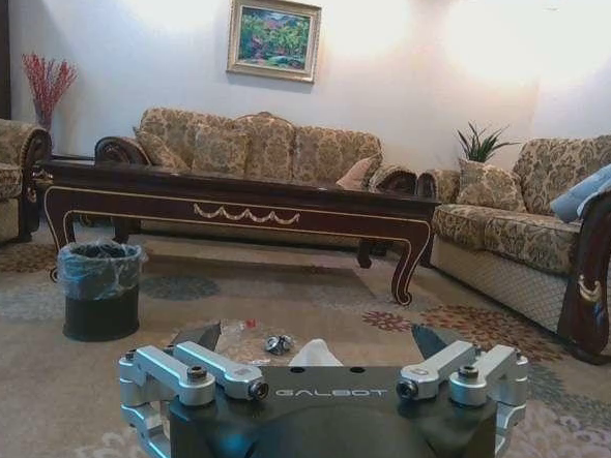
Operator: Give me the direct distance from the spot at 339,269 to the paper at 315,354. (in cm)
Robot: ~131 centimeters
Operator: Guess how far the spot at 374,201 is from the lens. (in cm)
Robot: ~179 centimeters
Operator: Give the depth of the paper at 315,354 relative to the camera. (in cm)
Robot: ~118 centimeters
